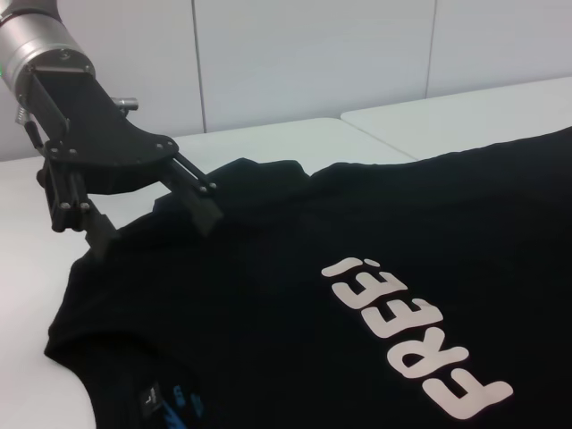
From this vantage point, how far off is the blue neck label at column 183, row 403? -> 32.3 cm
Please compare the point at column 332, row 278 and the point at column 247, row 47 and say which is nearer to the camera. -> The point at column 332, row 278
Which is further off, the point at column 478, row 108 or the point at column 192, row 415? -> The point at column 478, row 108
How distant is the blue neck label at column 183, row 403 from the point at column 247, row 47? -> 55.9 cm
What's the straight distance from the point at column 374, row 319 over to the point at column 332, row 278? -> 6.0 cm
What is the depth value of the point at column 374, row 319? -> 38.9 cm
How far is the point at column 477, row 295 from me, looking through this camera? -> 41.4 cm
